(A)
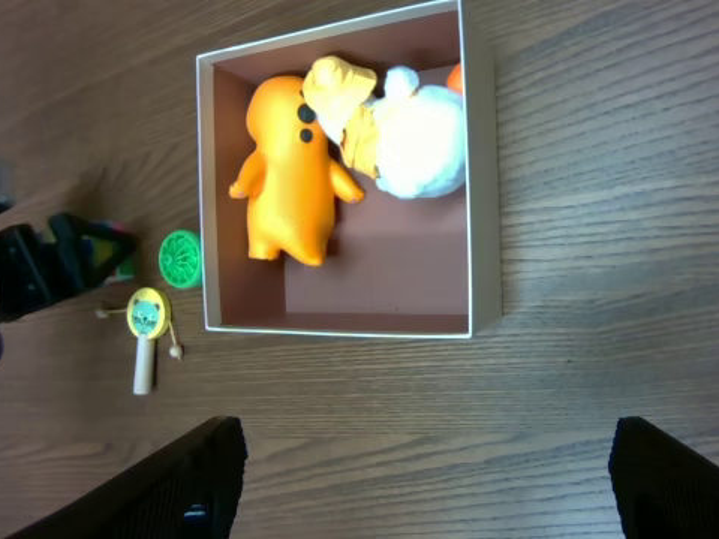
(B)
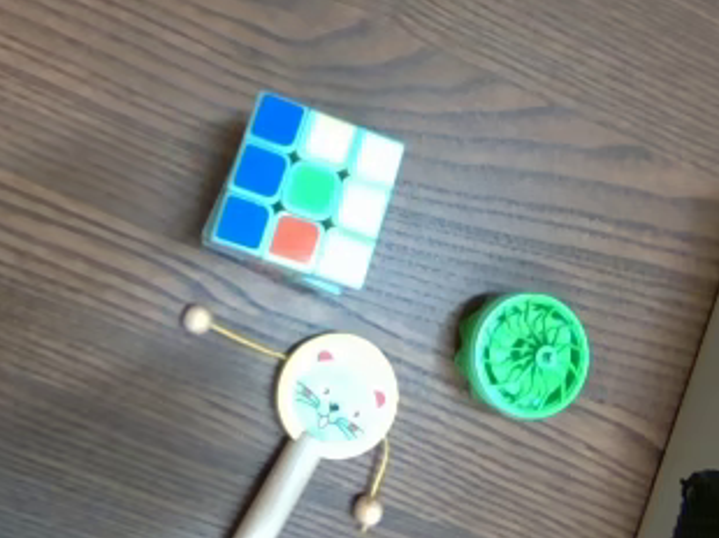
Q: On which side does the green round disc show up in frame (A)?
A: Left.
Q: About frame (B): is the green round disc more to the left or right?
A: Right.
